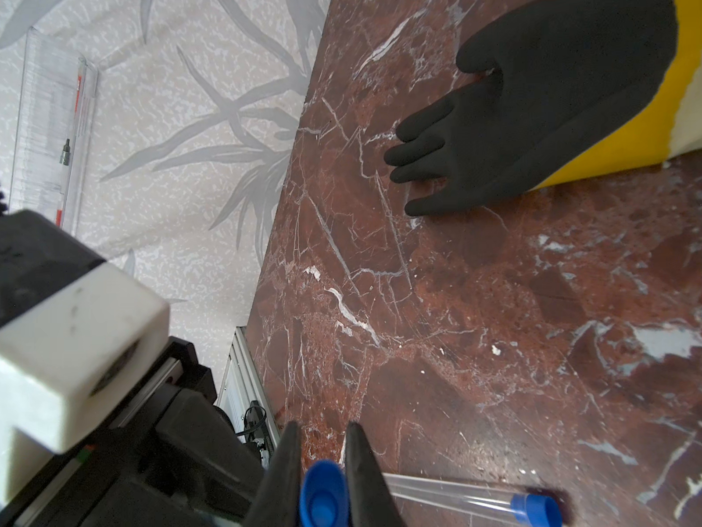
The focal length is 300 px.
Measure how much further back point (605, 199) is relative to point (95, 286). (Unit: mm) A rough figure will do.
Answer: 111 mm
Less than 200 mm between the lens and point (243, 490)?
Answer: yes
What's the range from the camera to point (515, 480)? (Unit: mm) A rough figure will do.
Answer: 190 mm
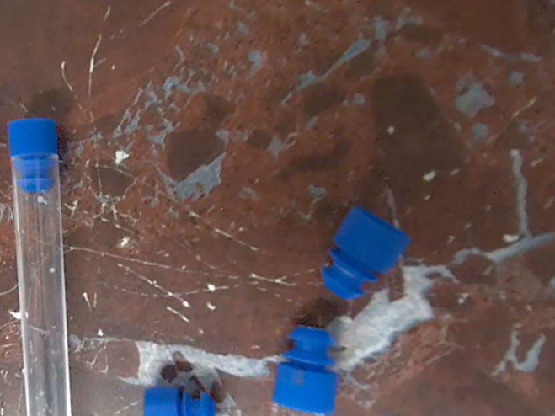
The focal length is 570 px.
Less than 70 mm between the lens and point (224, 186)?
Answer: no
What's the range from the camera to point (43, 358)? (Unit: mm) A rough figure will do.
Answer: 173 mm
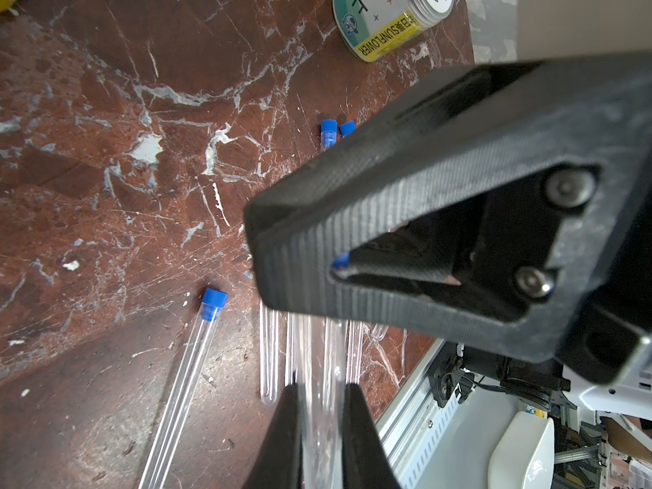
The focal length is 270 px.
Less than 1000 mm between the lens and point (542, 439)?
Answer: yes
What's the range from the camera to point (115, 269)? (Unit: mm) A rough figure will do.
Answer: 167 mm
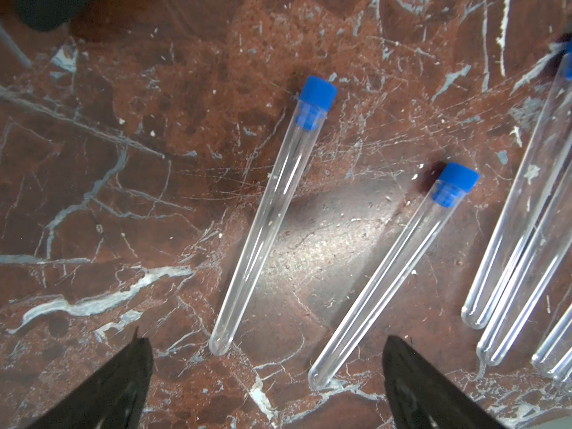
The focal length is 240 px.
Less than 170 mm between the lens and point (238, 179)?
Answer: yes
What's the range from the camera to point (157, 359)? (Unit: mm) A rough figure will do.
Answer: 159 mm
